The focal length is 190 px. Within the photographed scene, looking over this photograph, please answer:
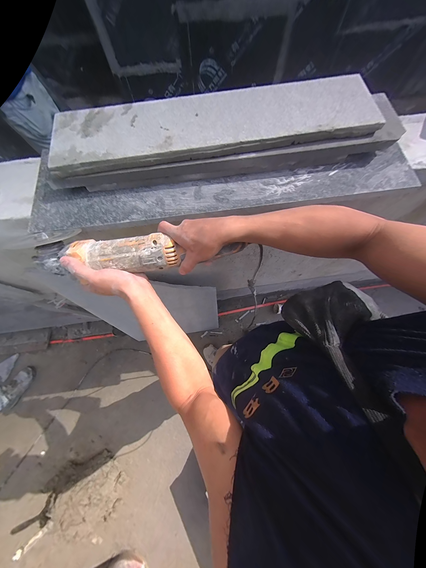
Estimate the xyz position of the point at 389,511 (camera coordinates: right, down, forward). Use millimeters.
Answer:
(112, 144, 118)

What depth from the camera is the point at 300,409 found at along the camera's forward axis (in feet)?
0.635

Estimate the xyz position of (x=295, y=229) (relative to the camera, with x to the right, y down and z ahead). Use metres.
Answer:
(0.125, -0.083, 0.284)

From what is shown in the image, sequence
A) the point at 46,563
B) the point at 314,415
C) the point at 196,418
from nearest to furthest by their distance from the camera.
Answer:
1. the point at 314,415
2. the point at 196,418
3. the point at 46,563

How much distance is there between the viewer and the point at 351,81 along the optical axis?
35.2 centimetres

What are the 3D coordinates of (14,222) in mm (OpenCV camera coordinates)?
(-402, -125, 379)

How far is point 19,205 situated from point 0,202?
43mm

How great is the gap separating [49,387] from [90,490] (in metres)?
0.659

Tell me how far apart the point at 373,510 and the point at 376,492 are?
0.010 metres

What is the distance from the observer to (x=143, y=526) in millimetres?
1060

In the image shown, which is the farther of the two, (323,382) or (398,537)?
(323,382)

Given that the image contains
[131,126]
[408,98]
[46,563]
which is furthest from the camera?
[408,98]

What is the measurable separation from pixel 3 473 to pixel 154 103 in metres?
1.994

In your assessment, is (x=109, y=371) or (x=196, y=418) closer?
(x=196, y=418)

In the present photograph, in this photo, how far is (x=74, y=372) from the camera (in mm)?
1298

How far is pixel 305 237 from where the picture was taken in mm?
288

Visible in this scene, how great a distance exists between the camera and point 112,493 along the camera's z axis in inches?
42.14

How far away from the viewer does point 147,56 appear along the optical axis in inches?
60.10

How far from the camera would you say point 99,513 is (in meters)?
0.996

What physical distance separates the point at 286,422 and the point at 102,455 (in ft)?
4.928

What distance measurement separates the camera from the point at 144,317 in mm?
329

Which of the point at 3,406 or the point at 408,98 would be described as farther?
the point at 408,98

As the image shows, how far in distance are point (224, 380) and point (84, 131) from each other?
65.1 cm
